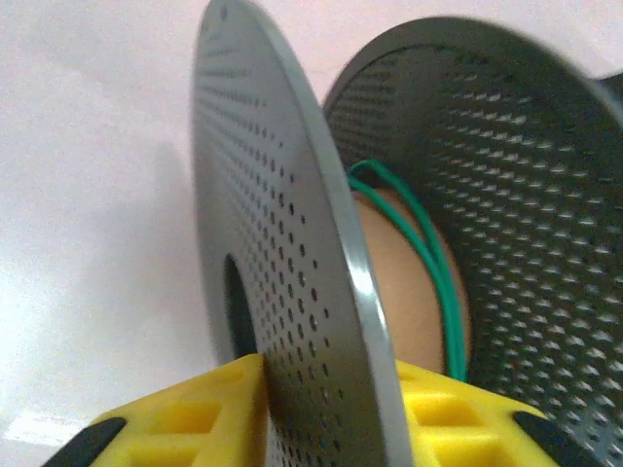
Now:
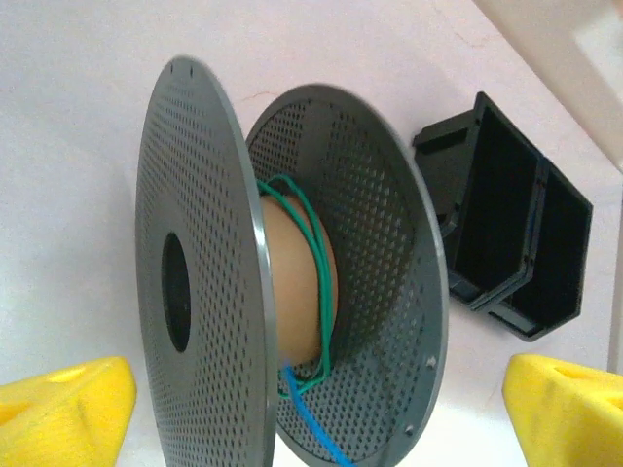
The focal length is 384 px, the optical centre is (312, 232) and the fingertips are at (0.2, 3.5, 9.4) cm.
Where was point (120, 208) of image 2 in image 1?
[178, 203]
